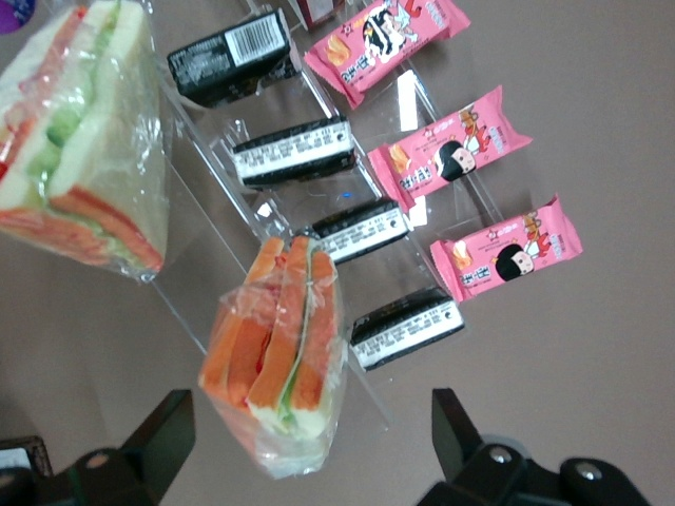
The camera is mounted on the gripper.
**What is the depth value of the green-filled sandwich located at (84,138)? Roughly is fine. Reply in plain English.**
Close to 6 in.

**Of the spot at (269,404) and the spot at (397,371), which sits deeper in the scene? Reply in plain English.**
The spot at (397,371), it's more distant.

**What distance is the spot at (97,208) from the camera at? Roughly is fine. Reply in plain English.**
Estimated at 6 in.

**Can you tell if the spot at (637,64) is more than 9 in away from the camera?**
Yes.

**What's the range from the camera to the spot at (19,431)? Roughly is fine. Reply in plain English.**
Around 17 in.

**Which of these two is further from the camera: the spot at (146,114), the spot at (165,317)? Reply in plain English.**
The spot at (165,317).

